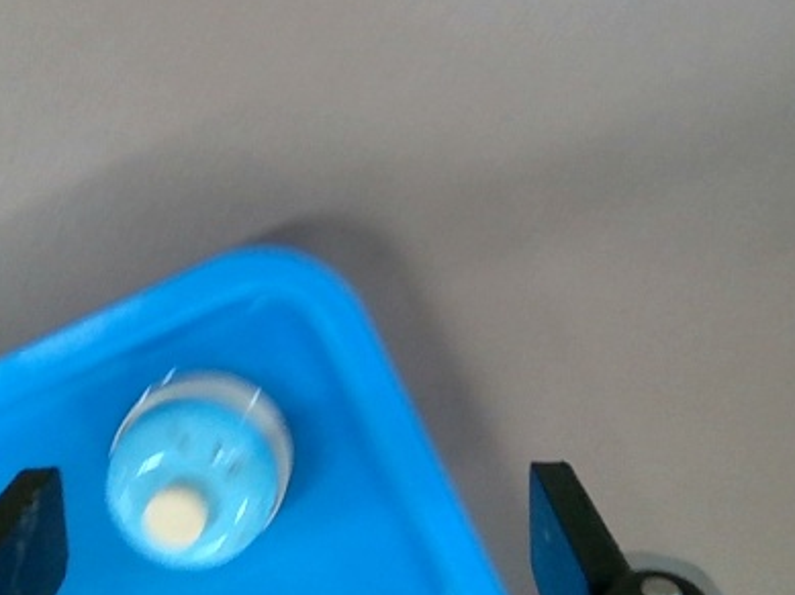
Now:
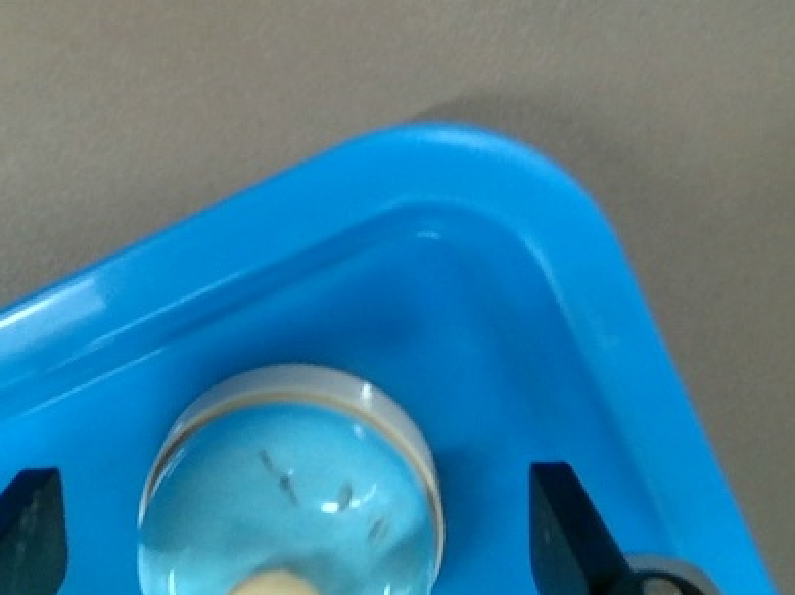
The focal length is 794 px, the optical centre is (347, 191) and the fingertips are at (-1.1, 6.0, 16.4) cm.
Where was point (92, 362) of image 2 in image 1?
[86, 370]
